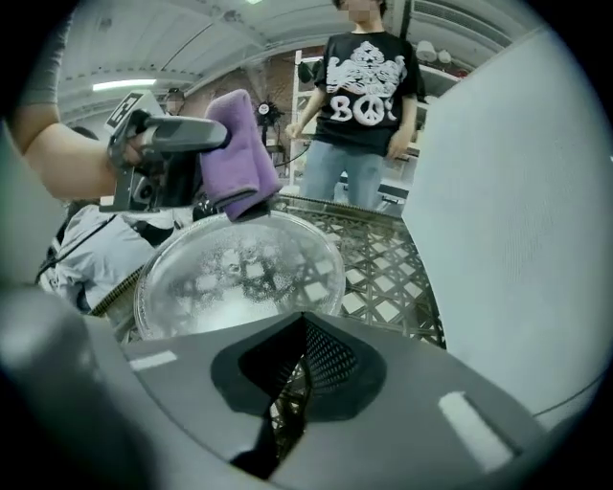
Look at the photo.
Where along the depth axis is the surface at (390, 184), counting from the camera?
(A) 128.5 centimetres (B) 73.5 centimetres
(A)
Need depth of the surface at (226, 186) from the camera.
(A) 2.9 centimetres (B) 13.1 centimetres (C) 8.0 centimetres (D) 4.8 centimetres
(B)
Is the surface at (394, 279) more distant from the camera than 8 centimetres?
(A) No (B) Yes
(B)
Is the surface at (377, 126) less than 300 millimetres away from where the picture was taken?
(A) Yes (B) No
(B)
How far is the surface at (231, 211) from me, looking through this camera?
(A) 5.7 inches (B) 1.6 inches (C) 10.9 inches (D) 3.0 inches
(A)
